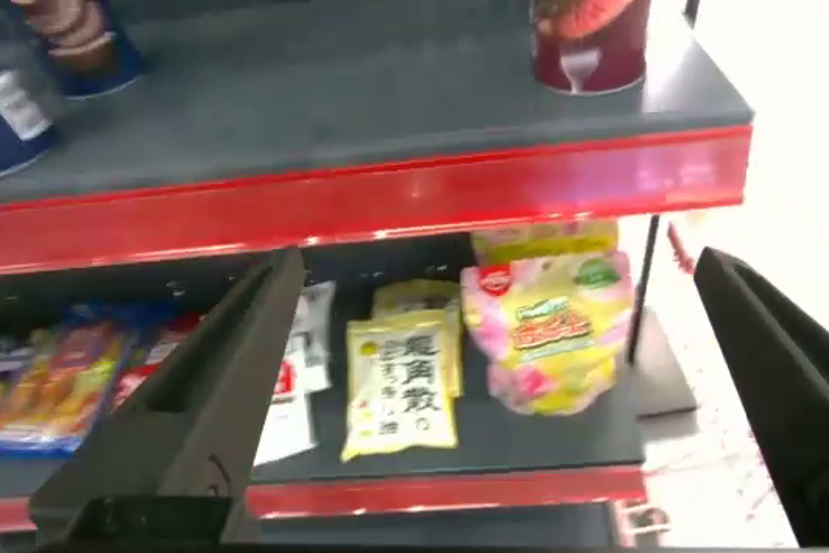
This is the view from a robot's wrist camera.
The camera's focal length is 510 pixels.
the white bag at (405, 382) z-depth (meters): 0.64
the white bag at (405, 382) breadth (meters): 0.12
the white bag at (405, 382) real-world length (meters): 0.17
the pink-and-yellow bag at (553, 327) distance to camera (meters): 0.54
